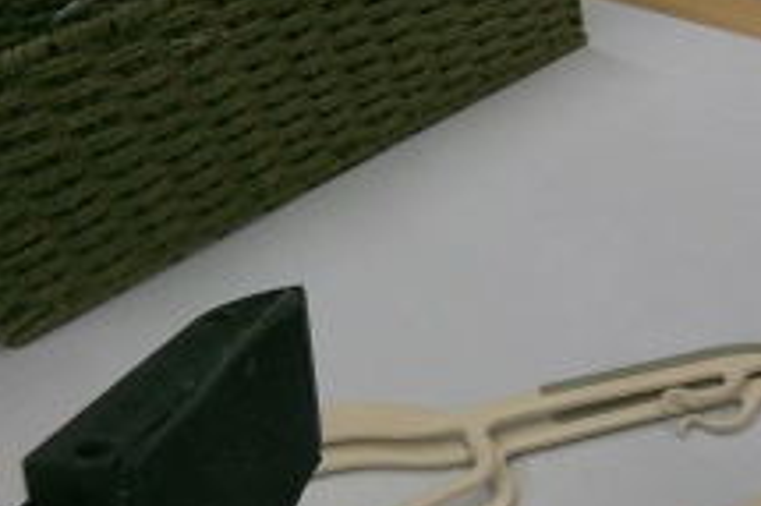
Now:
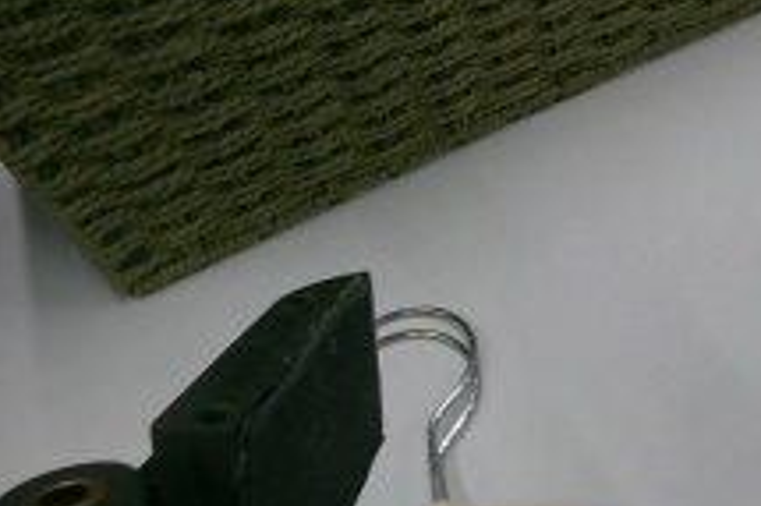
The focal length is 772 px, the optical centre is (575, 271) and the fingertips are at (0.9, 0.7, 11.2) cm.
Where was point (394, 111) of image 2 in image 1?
[213, 185]
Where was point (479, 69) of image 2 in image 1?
[275, 149]
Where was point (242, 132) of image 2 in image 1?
[94, 207]
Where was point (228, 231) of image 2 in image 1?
[89, 288]
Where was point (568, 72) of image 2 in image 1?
[348, 147]
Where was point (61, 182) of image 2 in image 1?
out of view
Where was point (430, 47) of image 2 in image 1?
[234, 135]
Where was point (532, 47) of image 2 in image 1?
[315, 131]
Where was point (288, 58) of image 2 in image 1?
[124, 149]
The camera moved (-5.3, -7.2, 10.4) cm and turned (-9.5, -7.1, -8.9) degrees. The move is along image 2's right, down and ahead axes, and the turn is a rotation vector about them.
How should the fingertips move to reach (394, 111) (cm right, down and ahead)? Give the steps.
Same point in image 1: (213, 185)
Lens distortion: small
Without the rotation = (213, 185) rotated by (9.5, 7.1, 8.9) degrees = (339, 12)
Parallax in y = 12 − 111 = -99 px
Pixels from centre = 12 − 271 = -259 px
Depth = (focal length × move down − pixels from centre × move ahead) ÷ parallax = (772 × (-7.2) − (-259) × 10.4) ÷ (-99) = (-5558.4 − (-2693.6)) ÷ (-99) = -2864.8 ÷ (-99) = 28.9 cm
Right of the camera = (x − centre x) × depth ÷ focal length = (394 − 575) × 28.9 ÷ 772 = -6.8 cm
Down from the camera = (y − centre y) × depth ÷ focal length = (111 − 271) × 28.9 ÷ 772 = -6.0 cm
From the fingertips = (right, down, depth) − fingertips = (-6.8, -6.0, 28.9) − (0.9, 0.7, 11.2) = (-7.7, -6.7, 17.7) cm
Is that point where the fingertips would close? no
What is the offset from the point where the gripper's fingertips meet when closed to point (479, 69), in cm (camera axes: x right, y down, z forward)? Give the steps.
Same point in image 1: (275, 149)
Lens distortion: small
Without the rotation = (275, 149) rotated by (9.5, 7.1, 8.9) degrees = (402, -18)
Parallax in y = -18 − 69 = -87 px
Pixels from centre = -18 − 271 = -289 px
Depth = (focal length × move down − pixels from centre × move ahead) ÷ parallax = (772 × (-7.2) − (-289) × 10.4) ÷ (-87) = (-5558.4 − (-3005.6)) ÷ (-87) = -2552.8 ÷ (-87) = 29.3 cm
Right of the camera = (x − centre x) × depth ÷ focal length = (479 − 575) × 29.3 ÷ 772 = -3.6 cm
Down from the camera = (y − centre y) × depth ÷ focal length = (69 − 271) × 29.3 ÷ 772 = -7.7 cm
From the fingertips = (right, down, depth) − fingertips = (-3.6, -7.7, 29.3) − (0.9, 0.7, 11.2) = (-4.5, -8.4, 18.1) cm
Is that point where the fingertips would close? no
